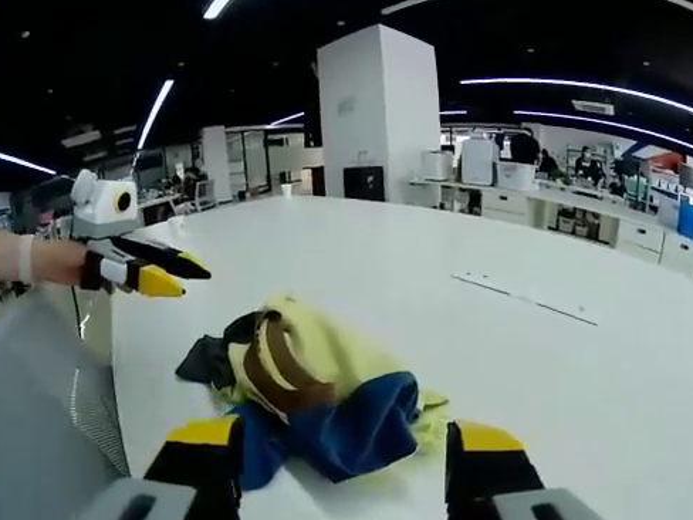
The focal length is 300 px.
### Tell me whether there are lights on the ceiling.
Yes, there are bright strip lights on the dark ceiling.

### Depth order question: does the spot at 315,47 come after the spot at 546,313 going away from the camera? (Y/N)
Y

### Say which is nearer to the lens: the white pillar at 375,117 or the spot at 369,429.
spot at 369,429

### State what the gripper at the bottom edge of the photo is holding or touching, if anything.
Nothing; its jaws are open.

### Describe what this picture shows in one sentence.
A crumpled pile of yellow, blue, brown and dark fabric lies on a large white table in a busy indoor workspace, with black and yellow gripper fingers at the bottom and another gripper at the left.

